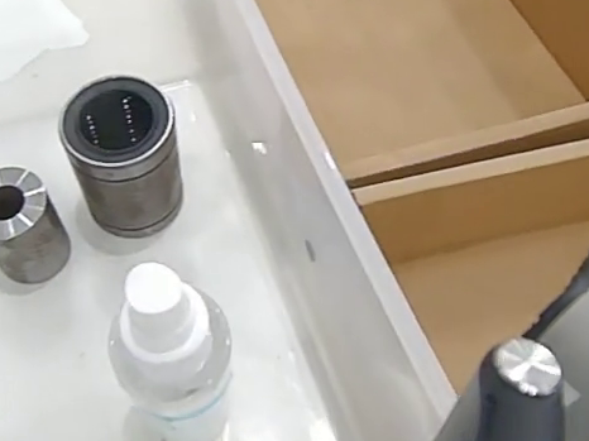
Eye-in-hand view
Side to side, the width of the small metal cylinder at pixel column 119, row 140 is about 46 millimeters.
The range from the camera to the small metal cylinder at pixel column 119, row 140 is 304 millimeters.
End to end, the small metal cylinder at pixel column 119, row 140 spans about 80 millimeters.
